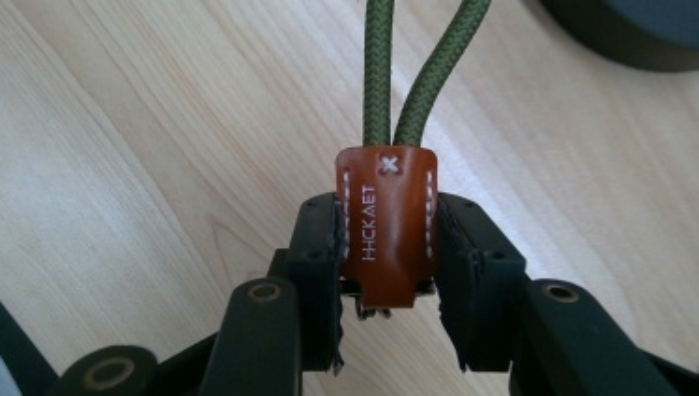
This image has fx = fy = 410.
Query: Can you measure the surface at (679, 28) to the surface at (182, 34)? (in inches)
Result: Around 9.0 in.
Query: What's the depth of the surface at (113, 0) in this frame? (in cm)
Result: It's roughly 18.7 cm from the lens.
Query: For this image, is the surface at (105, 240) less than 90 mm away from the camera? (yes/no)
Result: no
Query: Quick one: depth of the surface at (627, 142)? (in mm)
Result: It's about 190 mm away.
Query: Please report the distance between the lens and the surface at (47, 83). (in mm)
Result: 186 mm or so.
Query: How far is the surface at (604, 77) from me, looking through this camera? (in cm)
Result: It's about 19.0 cm away.
